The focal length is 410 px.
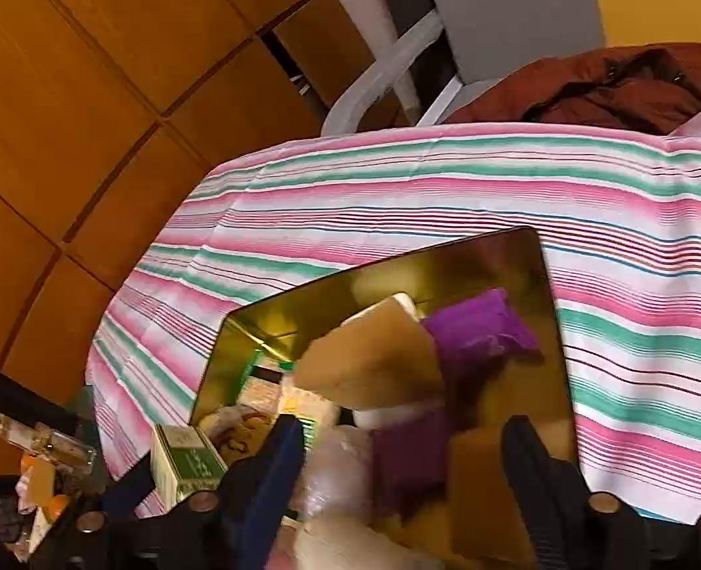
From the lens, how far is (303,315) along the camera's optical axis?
0.334 meters

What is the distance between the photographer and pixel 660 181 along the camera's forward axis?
24.2 cm

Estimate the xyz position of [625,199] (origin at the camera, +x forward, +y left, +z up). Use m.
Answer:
(0.250, -0.204, 0.069)

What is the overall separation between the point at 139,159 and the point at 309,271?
70.3cm

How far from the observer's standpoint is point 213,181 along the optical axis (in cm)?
77.8

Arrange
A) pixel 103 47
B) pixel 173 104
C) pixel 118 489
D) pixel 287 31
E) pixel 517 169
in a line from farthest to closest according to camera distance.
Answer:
pixel 287 31, pixel 173 104, pixel 103 47, pixel 517 169, pixel 118 489

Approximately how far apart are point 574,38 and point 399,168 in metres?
0.574

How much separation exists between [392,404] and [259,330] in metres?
0.170

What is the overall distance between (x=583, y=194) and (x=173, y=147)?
36.39 inches

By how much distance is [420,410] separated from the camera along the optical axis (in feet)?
0.737

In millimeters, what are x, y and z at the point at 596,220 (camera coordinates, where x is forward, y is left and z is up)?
(254, -177, 51)

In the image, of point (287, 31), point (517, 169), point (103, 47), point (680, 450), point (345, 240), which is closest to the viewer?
point (680, 450)

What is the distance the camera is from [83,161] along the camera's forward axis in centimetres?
74.0

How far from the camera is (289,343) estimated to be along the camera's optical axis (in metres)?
0.357

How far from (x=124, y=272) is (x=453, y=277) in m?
0.839

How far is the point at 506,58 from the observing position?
2.507 feet

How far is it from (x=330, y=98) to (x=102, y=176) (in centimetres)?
74.0

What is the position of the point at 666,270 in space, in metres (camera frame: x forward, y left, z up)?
(0.205, -0.204, 0.014)

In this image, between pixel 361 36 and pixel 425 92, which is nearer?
pixel 425 92

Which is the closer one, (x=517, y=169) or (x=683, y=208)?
(x=683, y=208)

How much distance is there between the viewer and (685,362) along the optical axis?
0.540 feet

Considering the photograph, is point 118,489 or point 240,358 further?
point 240,358

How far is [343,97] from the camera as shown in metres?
0.710
